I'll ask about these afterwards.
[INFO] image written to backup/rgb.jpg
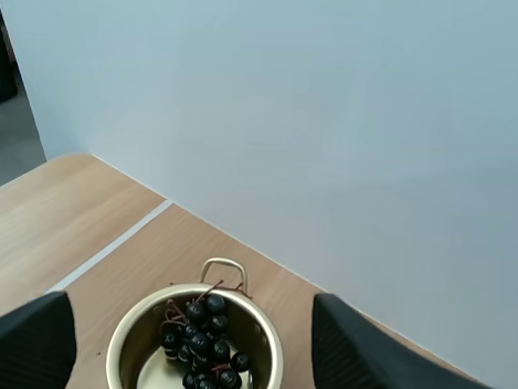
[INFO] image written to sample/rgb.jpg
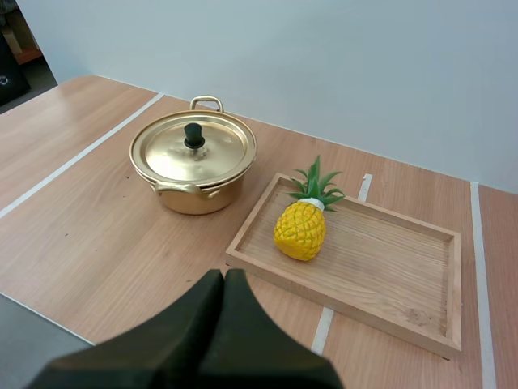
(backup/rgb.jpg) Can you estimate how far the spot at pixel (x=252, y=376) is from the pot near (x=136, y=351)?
It comes to 12.2 centimeters.
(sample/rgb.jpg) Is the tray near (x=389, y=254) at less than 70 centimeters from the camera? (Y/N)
Y
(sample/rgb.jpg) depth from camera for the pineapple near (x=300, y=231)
It's 34.7 centimeters away.
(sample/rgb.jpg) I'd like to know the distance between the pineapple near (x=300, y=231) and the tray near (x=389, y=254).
I'd say 13.4 centimeters.
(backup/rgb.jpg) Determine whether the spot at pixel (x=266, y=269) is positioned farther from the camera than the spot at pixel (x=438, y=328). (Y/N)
Y
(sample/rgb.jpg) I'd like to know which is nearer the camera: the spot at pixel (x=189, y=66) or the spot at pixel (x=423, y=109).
It looks like the spot at pixel (x=423, y=109) is nearer.
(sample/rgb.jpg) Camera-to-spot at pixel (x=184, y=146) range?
41.9 centimeters, roughly.
